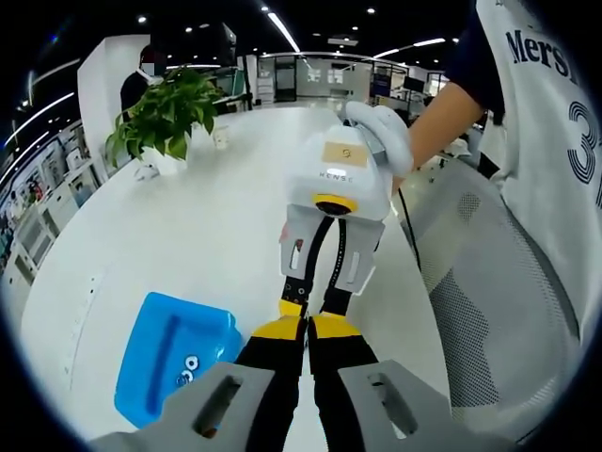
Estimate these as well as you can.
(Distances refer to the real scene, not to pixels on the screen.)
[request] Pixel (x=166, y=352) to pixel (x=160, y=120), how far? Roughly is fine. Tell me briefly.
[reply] 52 cm or so.
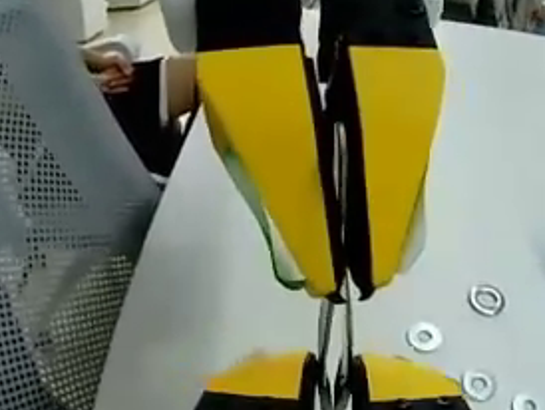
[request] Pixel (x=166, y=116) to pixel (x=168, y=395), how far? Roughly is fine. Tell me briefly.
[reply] 74 cm or so.
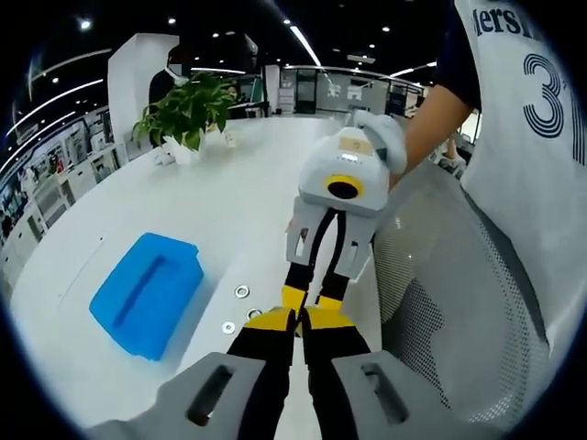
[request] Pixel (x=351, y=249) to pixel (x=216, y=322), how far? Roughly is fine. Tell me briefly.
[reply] 18 cm or so.
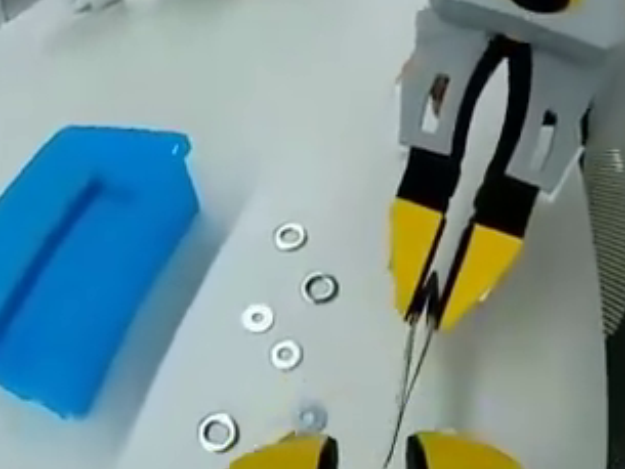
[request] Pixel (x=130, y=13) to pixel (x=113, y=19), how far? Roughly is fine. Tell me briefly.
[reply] 3 cm or so.
